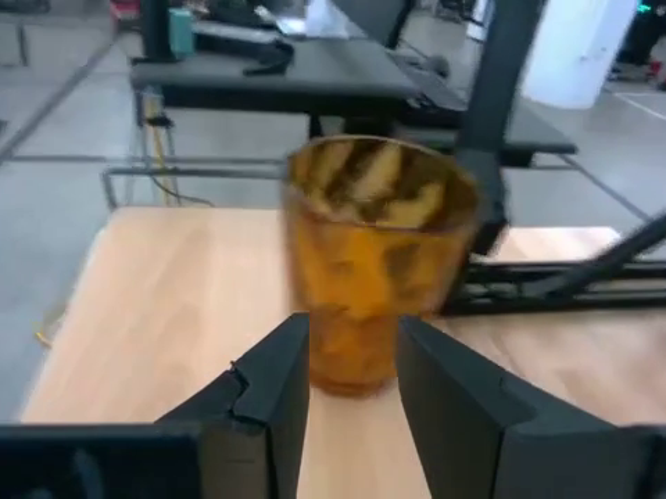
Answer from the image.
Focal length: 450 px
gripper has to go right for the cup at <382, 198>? yep
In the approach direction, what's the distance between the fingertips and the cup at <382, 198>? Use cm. approx. 12.9 cm
